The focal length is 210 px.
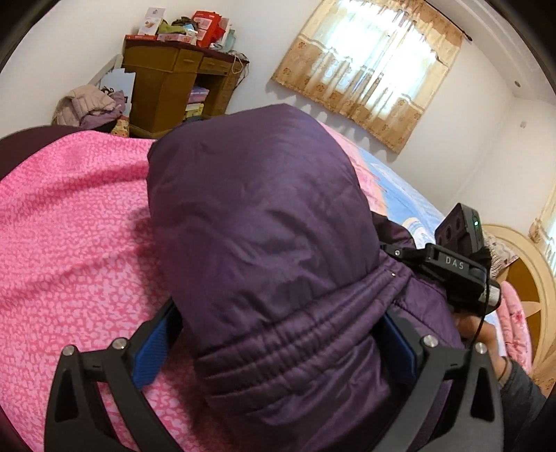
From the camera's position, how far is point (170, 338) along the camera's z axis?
8.6 centimetres

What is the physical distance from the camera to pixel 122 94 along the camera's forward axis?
2.611 feet

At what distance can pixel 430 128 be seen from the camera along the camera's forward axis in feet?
4.573

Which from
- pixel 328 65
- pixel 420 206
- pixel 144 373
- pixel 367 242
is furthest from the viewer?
pixel 328 65

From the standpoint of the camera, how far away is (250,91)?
1.649 metres

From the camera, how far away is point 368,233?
3.47 inches

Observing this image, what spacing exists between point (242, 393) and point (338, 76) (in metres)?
1.977

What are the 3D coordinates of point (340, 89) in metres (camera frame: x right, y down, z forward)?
(0.571, -1.234, 1.417)

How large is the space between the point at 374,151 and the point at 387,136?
8.66 inches

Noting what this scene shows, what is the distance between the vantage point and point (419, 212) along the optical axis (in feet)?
2.091

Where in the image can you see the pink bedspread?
(69, 243)

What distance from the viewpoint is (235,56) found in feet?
4.039

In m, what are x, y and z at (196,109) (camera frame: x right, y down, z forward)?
(-0.610, -1.004, 1.393)

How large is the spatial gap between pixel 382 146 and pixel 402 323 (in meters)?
2.055

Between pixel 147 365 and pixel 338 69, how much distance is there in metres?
1.998

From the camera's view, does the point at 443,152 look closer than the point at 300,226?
No

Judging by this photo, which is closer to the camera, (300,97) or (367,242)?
(367,242)

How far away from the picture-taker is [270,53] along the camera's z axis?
1.379 meters
